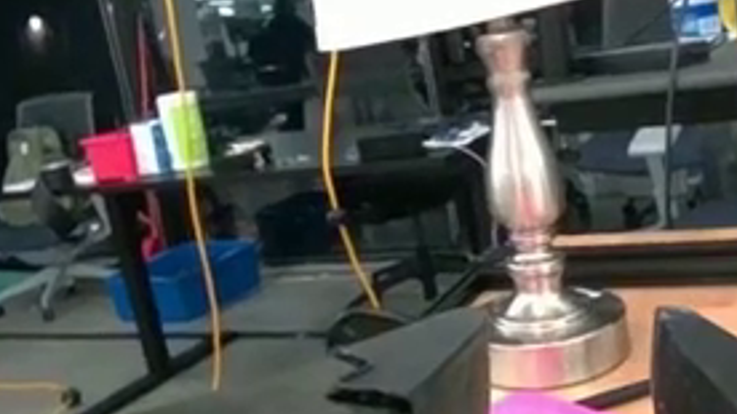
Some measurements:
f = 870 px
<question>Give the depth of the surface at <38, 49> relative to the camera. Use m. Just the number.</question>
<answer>4.59</answer>
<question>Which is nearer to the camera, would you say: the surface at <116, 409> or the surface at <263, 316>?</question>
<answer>surface at <116, 409></answer>
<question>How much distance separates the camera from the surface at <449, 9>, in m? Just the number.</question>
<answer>0.52</answer>
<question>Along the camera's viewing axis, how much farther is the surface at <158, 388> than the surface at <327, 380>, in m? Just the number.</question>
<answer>3.24</answer>
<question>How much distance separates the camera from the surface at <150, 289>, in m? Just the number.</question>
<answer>3.41</answer>
